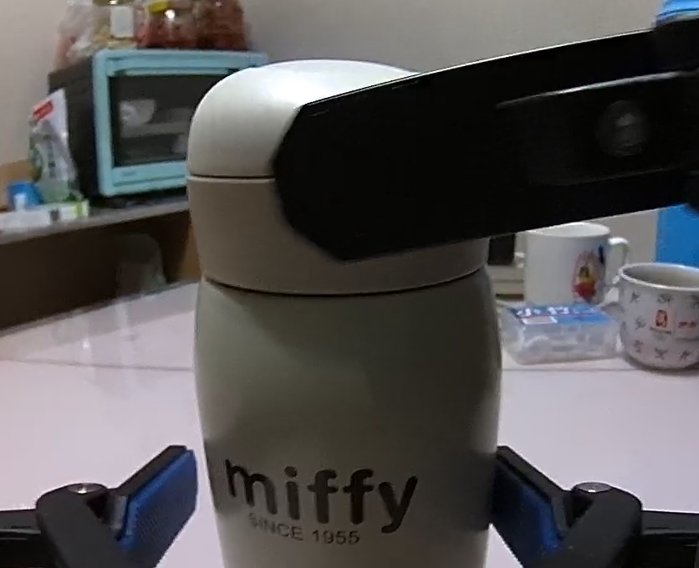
<question>What's the camera depth reading for the point at (48, 222)? No need to be exact.</question>
<answer>1000 millimeters</answer>
<question>Which sits closer to the camera, the point at (585, 525) or the point at (500, 291), in this frame?</question>
<answer>The point at (585, 525)</answer>
<question>which is deeper the point at (73, 440) or the point at (304, 295)</question>
<answer>The point at (73, 440)</answer>
<question>From the camera, how far is the point at (231, 130)? No need to be exact.</question>
<answer>98 millimeters</answer>
<question>how far away is the point at (285, 349) from the camera in this shot
No need to be exact.</question>
<answer>102 millimeters</answer>
<question>distance from the point at (500, 291) to the point at (304, 295)? No need to be exact.</question>
<answer>543 millimeters</answer>
